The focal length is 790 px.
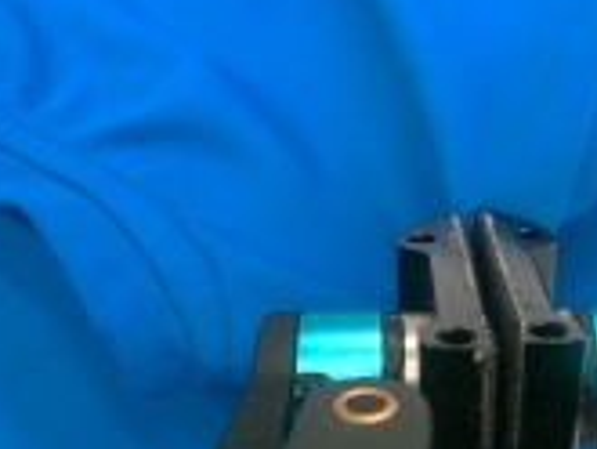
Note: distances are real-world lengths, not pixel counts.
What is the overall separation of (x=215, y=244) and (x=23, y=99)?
63 mm

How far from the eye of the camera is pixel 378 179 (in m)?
0.163

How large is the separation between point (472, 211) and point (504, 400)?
5.7 cm

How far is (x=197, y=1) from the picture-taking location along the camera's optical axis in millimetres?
195

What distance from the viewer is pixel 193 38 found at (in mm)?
190

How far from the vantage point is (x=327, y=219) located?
0.163m

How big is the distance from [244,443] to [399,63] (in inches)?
4.31

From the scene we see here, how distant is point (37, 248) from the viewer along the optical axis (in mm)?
186

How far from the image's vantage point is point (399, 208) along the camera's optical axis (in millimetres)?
159

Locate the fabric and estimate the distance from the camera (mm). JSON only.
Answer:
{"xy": [222, 52], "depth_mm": 186}

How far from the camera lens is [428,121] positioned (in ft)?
0.518

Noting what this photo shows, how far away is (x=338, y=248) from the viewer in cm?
16.0

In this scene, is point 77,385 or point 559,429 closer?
point 559,429

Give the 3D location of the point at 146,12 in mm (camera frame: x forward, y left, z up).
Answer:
(197, 35, 50)

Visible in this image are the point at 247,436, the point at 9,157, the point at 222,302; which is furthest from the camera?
the point at 9,157

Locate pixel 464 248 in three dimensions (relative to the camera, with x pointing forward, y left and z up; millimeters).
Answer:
(110, -24, -3)

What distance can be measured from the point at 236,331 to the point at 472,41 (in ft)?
0.252

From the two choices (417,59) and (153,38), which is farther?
(153,38)
